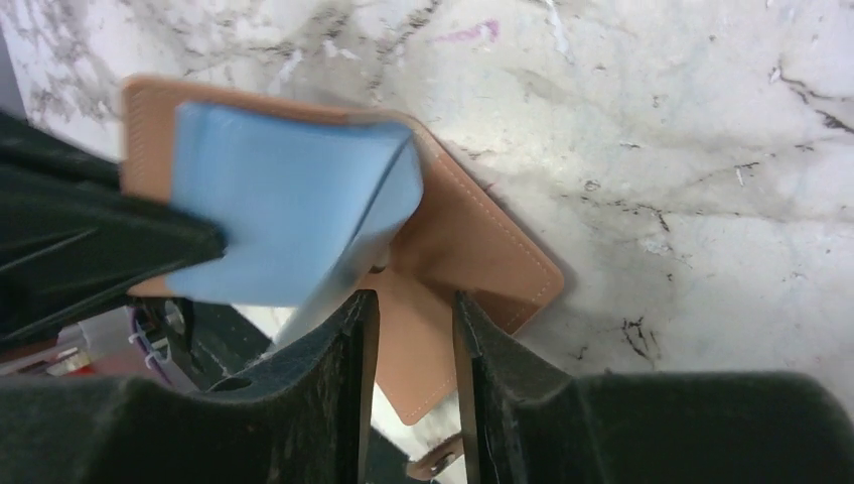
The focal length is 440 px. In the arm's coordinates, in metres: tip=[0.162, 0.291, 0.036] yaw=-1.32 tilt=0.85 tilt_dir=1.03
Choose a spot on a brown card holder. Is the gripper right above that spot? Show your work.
Brown card holder: at (460, 247)
Going straight down, the gripper lands at: (444, 284)
Gap right in the picture ≈ 0.007 m
Gap up in the picture ≈ 0.016 m
Picture right, in the arm's axes = (cos(yaw), sin(yaw)) = (cos(-1.32), sin(-1.32)) = (0.248, -0.969)
Picture up, in the arm's axes = (-sin(yaw), cos(yaw)) = (0.969, 0.248)
Move = gap right * picture right + gap up * picture up = 0.007 * (0.248, -0.969) + 0.016 * (0.969, 0.248) = (0.017, -0.003) m
New position = tip + move = (0.162, 0.291) + (0.017, -0.003) = (0.179, 0.288) m
Distance to move = sqrt(0.017^2 + (-0.003)^2) = 0.017 m
Lined up (within 0.02 m)? 0.017 < 0.02, so yes
